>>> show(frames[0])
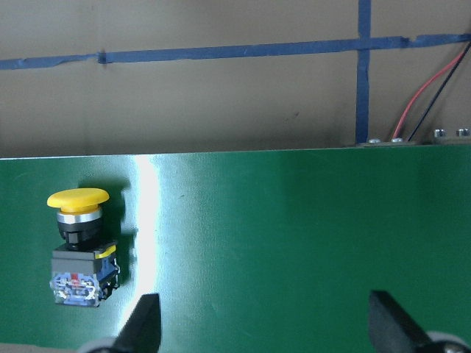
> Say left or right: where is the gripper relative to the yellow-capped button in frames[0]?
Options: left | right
right
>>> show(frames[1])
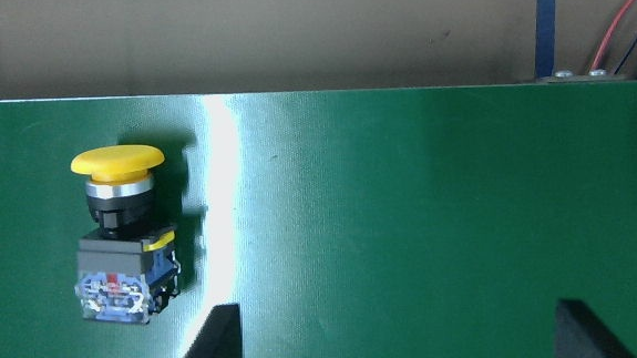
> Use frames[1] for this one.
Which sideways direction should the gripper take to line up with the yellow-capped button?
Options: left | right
left
